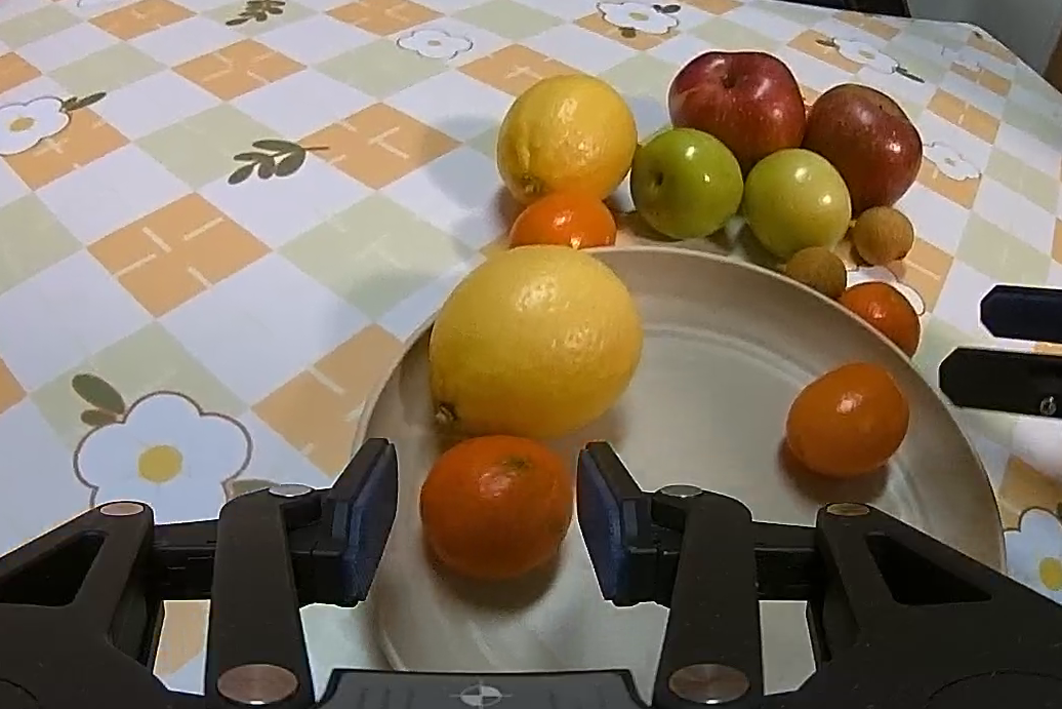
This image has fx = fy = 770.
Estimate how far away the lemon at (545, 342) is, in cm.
21.9
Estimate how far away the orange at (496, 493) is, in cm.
18.7
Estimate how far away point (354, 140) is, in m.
0.352
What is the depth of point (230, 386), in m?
0.242
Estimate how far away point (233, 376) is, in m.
0.245
